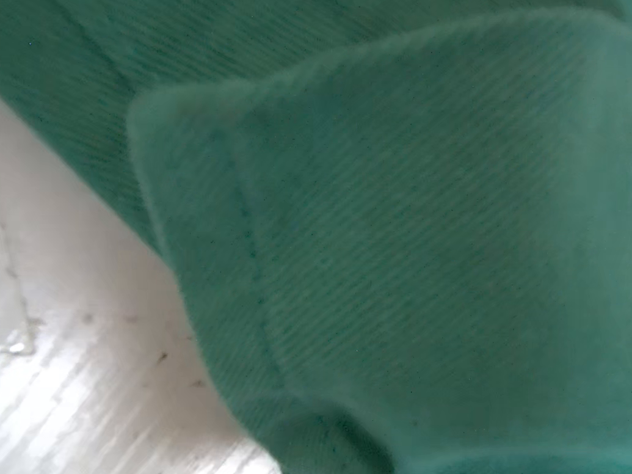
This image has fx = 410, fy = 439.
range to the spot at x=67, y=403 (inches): 3
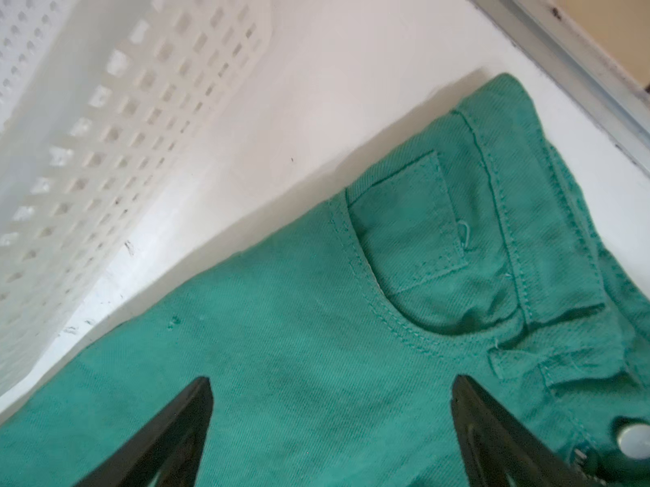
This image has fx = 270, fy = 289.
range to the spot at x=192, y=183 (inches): 7
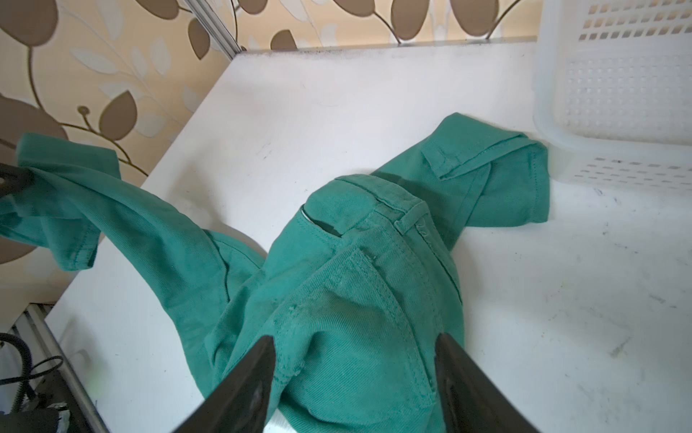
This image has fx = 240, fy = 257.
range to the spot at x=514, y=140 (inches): 11
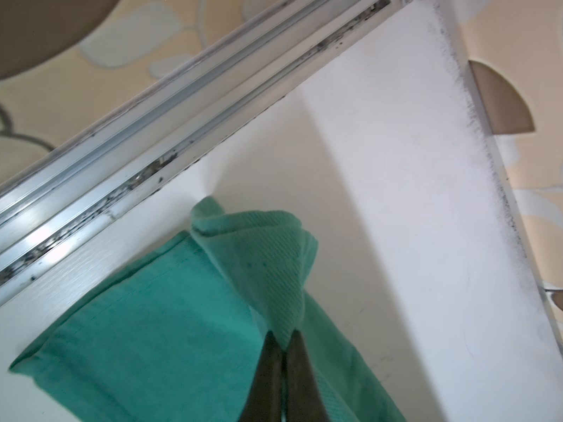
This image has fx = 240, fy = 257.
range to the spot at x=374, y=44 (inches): 9
